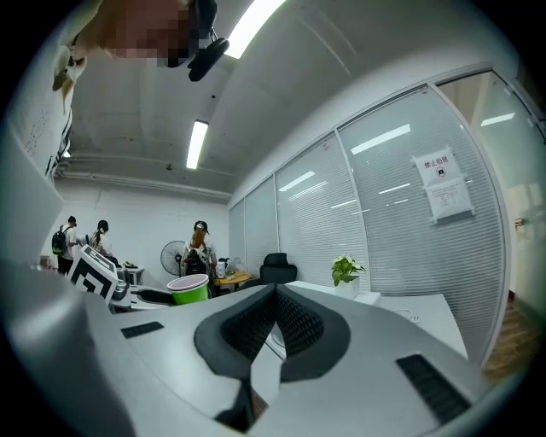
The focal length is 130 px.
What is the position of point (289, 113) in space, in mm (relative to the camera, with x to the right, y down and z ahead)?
(265, -1861, 1920)

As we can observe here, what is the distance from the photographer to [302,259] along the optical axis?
149.5 centimetres

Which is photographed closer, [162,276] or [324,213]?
[324,213]

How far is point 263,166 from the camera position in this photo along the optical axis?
8.002 feet

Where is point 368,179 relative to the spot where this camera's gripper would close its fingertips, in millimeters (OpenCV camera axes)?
(840, -398, 871)

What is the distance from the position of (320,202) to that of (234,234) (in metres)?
2.58

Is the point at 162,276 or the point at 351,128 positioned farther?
the point at 162,276

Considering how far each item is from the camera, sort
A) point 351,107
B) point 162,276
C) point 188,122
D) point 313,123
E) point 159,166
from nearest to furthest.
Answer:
1. point 351,107
2. point 313,123
3. point 188,122
4. point 162,276
5. point 159,166

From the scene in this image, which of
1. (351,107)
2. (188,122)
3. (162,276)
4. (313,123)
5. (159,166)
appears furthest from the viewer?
(159,166)

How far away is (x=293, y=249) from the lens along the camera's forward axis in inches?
64.22

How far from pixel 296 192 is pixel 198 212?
307.8 cm

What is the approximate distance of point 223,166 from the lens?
360.1cm

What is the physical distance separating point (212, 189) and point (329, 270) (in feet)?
12.71

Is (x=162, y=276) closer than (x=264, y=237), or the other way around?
(x=264, y=237)

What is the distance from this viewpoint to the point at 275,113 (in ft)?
6.98

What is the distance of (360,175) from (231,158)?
326.4 cm

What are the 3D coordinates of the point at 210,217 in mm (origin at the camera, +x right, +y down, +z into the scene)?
(-1910, -31, 3583)

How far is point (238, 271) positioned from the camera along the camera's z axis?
294.0 cm

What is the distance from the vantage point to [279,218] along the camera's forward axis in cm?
191.2

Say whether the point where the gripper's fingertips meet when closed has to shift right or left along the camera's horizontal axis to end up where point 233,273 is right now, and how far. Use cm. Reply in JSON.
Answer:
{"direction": "left", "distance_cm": 72.9}

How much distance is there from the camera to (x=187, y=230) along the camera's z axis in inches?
125.37

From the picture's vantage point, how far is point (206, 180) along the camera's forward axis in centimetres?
369.6

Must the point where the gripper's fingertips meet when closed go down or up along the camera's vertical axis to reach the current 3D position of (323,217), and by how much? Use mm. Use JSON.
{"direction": "up", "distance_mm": 64}

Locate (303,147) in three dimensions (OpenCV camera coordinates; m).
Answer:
(0.392, -0.977, 1.618)

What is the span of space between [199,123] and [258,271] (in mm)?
2596

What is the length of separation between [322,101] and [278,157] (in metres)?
1.09

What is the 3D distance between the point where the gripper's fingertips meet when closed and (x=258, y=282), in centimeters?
182.9
